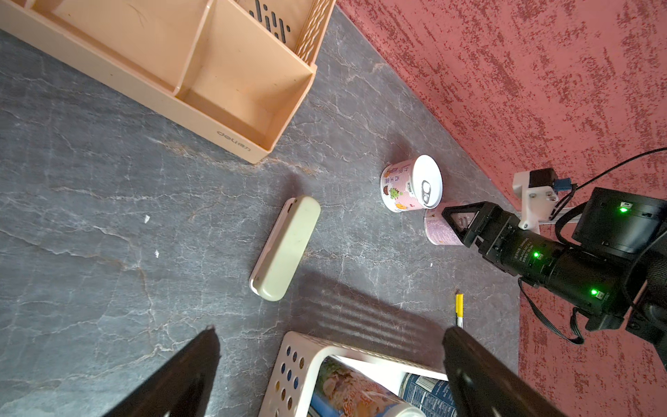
Question: Work out whether the basket at pixel [304, 351] or the pink-labelled can at pixel [411, 180] is the more distant one.
Answer: the pink-labelled can

Question: What's the real length of the pink-labelled can at pixel [411, 180], longest dimension?
Answer: approx. 0.096 meters

Question: Between the pink-labelled can at pixel [411, 180] and the basket at pixel [304, 351], how far is it?
Answer: approx. 0.239 meters

